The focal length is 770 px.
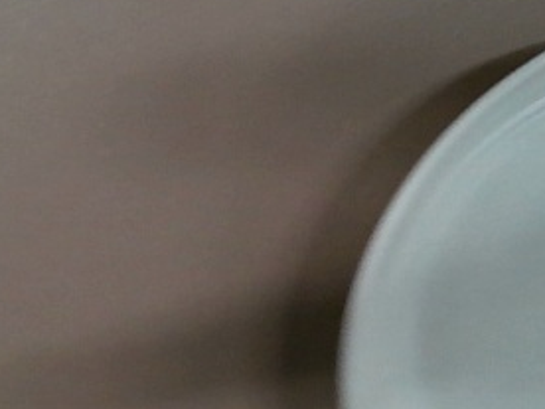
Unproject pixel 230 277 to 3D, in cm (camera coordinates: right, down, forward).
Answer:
(-1.3, 2.3, 23.5)

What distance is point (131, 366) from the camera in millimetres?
238

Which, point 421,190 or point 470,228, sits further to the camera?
point 470,228

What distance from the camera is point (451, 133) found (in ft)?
0.68

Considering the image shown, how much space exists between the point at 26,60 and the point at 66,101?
16mm

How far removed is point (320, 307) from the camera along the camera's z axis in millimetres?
241

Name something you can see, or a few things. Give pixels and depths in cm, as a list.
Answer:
- beige plate [425,376]: 24.2 cm

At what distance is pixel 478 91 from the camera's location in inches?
9.15

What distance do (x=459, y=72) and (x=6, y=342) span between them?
0.16 meters

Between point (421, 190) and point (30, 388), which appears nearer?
point (421, 190)

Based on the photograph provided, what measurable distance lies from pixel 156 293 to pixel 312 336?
51mm

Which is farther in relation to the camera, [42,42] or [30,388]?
[30,388]

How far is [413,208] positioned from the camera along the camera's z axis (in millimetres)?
216

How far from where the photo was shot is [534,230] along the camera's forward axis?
0.784 feet

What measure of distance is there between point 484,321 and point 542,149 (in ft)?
0.18

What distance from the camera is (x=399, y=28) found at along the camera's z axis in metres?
0.23

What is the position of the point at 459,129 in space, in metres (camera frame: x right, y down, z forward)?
(0.047, -0.019, 0.206)

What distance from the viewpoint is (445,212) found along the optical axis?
0.23 m
